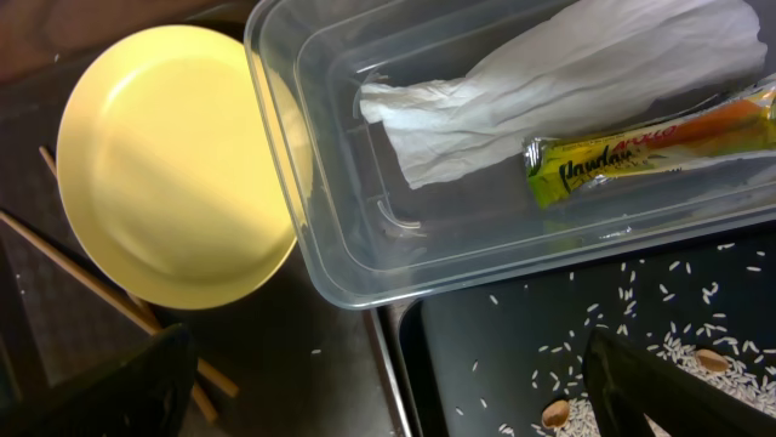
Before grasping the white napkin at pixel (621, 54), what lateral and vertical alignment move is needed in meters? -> right: 0.127 and up: 0.064
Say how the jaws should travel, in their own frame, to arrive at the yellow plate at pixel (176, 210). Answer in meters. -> left: 0.152, down: 0.042 and forward: 0.187
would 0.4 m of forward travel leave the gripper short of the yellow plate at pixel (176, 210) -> No.
